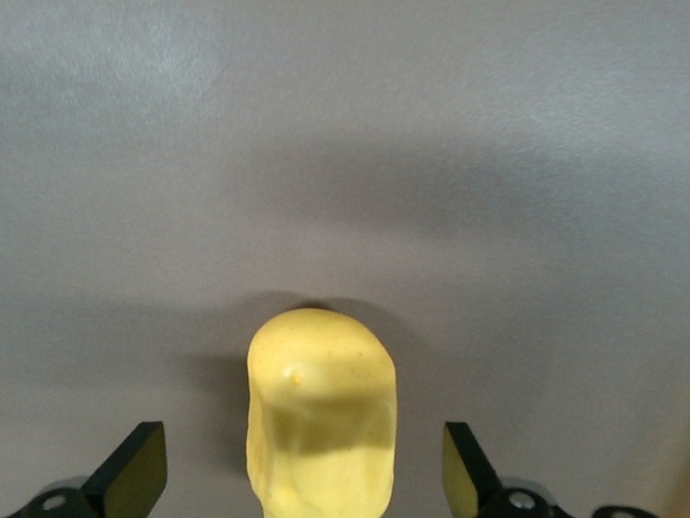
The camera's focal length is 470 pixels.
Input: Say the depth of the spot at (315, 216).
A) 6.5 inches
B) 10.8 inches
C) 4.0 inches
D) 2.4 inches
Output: A
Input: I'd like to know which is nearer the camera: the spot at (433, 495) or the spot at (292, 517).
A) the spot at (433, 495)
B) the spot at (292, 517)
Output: B
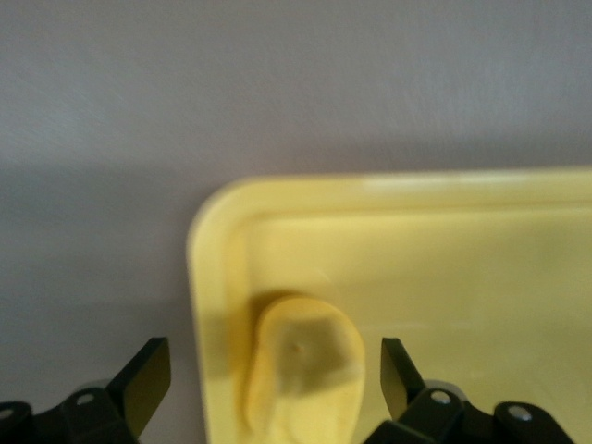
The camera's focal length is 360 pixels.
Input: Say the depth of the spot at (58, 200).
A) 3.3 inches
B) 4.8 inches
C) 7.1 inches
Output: C
